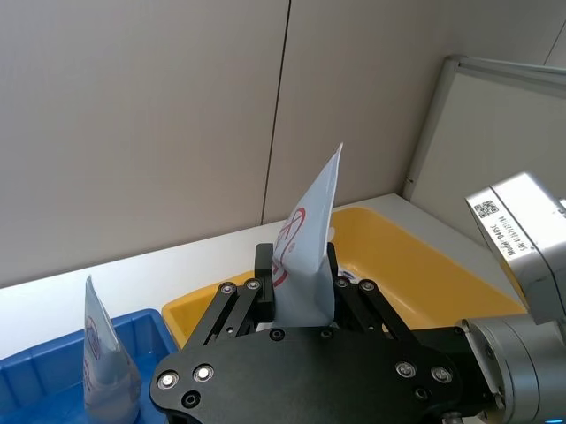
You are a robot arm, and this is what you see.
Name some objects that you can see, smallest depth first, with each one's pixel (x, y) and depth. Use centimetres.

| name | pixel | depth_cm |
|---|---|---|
| blue plastic bin | [42, 383] | 36.9 |
| yellow plastic bin | [426, 288] | 55.8 |

